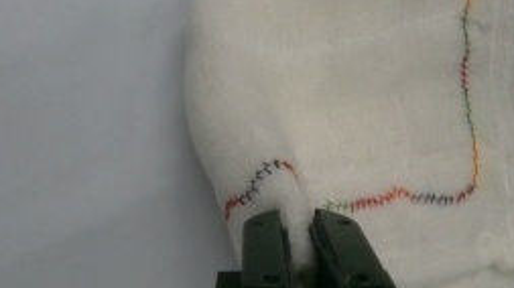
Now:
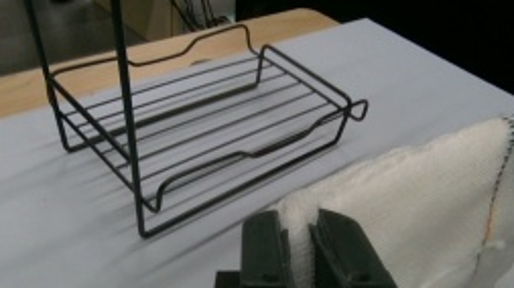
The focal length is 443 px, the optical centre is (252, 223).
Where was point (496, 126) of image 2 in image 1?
moved
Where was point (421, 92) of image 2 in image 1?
out of view
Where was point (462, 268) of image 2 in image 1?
moved
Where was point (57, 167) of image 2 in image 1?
out of view
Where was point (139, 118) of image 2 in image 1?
out of view
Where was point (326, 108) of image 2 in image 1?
out of view
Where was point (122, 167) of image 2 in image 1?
out of view
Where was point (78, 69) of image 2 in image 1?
out of view
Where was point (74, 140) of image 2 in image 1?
out of view
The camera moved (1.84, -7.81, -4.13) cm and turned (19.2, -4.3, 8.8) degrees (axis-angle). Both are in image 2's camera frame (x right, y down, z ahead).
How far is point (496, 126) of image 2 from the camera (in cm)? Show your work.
Match in image 1: it moved, so can't triangulate
Depth by eye ≈ 15.0 cm
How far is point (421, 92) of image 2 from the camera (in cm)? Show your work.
Match in image 1: out of view, so can't triangulate
Depth by eye ≈ 47.9 cm
